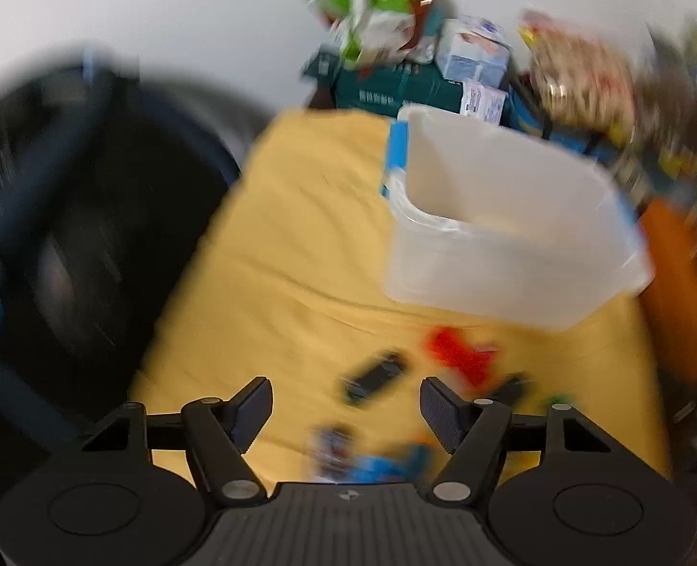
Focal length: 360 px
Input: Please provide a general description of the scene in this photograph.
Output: A black gripper is held above a yellow cloth on which several small, blurred objects lie, including red, blue and black ones. A translucent white plastic container with blue handles stands on the cloth. Assorted packages and bags are gathered behind it, and a large dark object is on the left.
Input: Of the two, the point seen at (374,377) and the point at (138,409), which is closest to the camera?
Output: Of the point seen at (374,377) and the point at (138,409), the lower depth value goes to the point at (138,409).
Input: Tell me which of the point at (114,222) and the point at (419,41) is more distant from the lens.
Output: Measured from the camera, the farther of the point at (114,222) and the point at (419,41) is the point at (419,41).
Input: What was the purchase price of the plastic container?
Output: The photograph cannot show this.
Input: Check which of the point at (354,212) and the point at (525,174) is farther from the camera.
Output: Comparing how far the point at (354,212) and the point at (525,174) are from the camera, the farther is the point at (354,212).
Input: What's the distance between the point seen at (374,377) and the point at (114,222) in cm? Round it.
Output: The 3D distance between the point seen at (374,377) and the point at (114,222) comes to 38 cm.
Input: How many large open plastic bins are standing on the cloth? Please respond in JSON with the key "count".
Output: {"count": 1}
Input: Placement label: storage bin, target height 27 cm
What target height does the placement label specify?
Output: The placement label specifies a target height of 27 cm.
